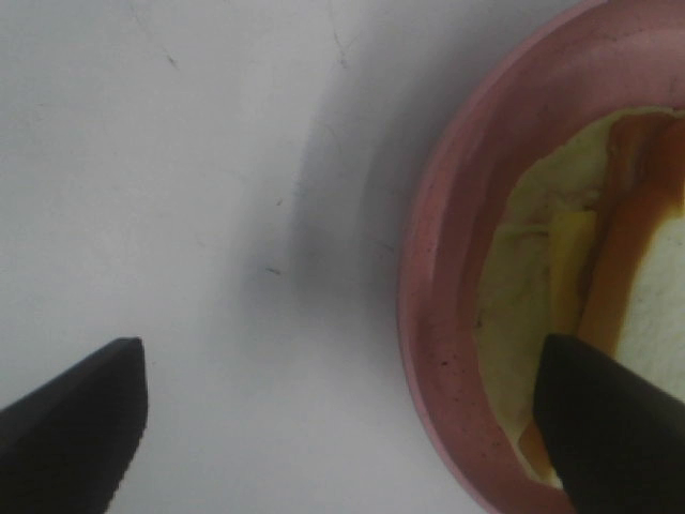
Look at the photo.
<question>Please estimate the fingertips' distance from the pink plate located at [428, 320].
a: 9 centimetres
b: 14 centimetres</question>
<answer>a</answer>
<question>Is the sandwich located at [535, 290] positioned less than 6 centimetres from the arm's fingertips?
a: Yes
b: No</question>
<answer>b</answer>
